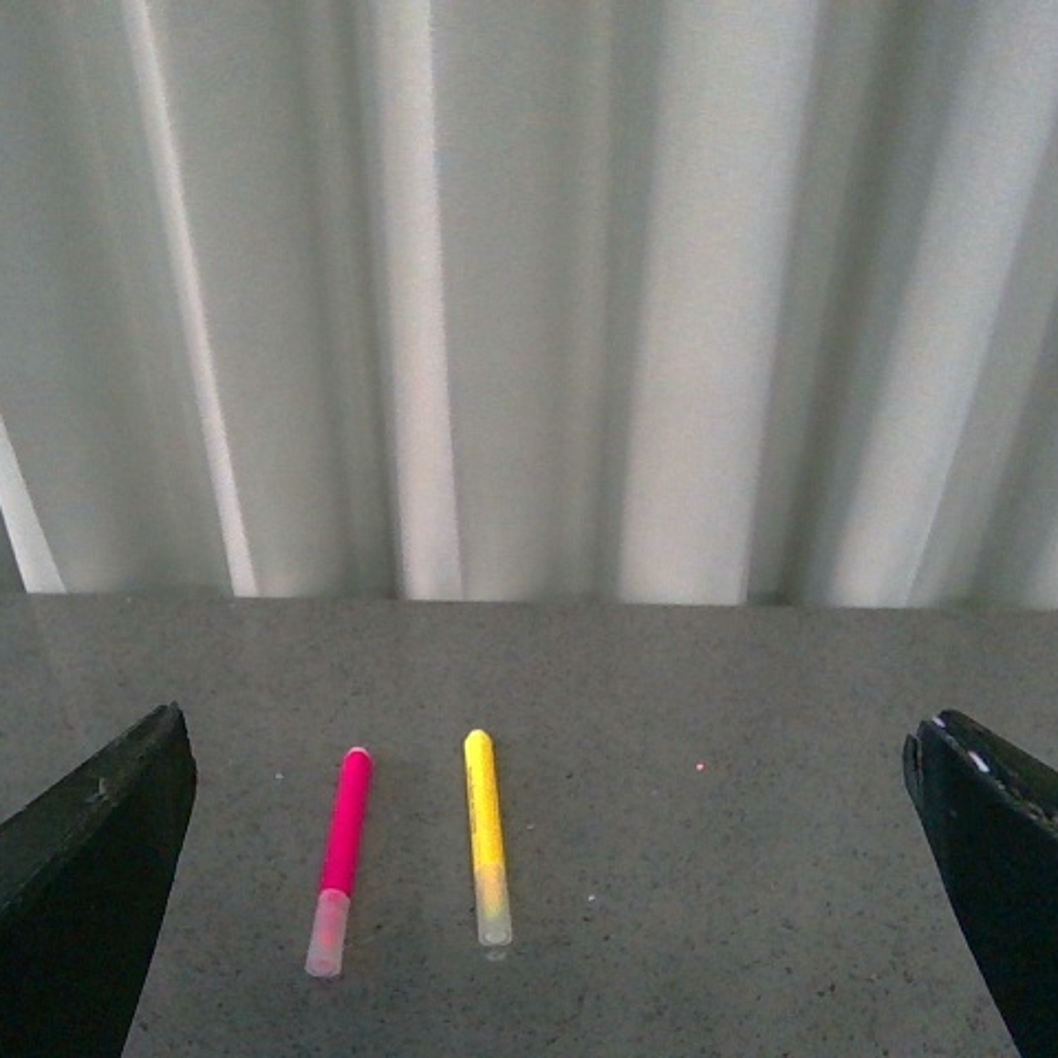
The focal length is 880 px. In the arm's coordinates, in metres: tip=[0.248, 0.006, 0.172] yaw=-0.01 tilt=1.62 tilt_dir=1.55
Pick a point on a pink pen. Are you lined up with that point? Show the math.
Pink pen: at (344, 836)
Going straight down, the gripper lands: below the image
Gap right in the image ≈ -0.076 m
Gap up in the image ≈ 0.246 m
Image right, in the arm's axes = (cos(yaw), sin(yaw)) = (cos(-0.01), sin(-0.01)) = (1.000, -0.010)
Image up, in the arm's axes = (-sin(yaw), cos(yaw)) = (0.010, 1.000)
Move = gap right × image right + gap up × image up = -0.076 × (1.000, -0.010) + 0.246 × (0.010, 1.000) = (-0.074, 0.247) m
Goal = tip + move = (0.248, 0.006) + (-0.074, 0.247) = (0.174, 0.253) m
Length of the move = √((-0.074)² + 0.247²) = 0.258 m
Lined up (within 0.02 m)? 0.258 ≥ 0.02, so no
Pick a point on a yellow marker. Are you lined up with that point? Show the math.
Yellow marker: at (488, 836)
Going straight down, the gripper lands: below the image
Gap right in the image ≈ -0.004 m
Gap up in the image ≈ 0.248 m
Image right, in the arm's axes = (cos(yaw), sin(yaw)) = (cos(-0.01), sin(-0.01)) = (1.000, -0.010)
Image up, in the arm's axes = (-sin(yaw), cos(yaw)) = (0.010, 1.000)
Move = gap right × image right + gap up × image up = -0.004 × (1.000, -0.010) + 0.248 × (0.010, 1.000) = (-0.002, 0.248) m
Goal = tip + move = (0.248, 0.006) + (-0.002, 0.248) = (0.246, 0.254) m
Length of the move = √((-0.002)² + 0.248²) = 0.248 m
Lined up (within 0.02 m)? 0.248 ≥ 0.02, so no
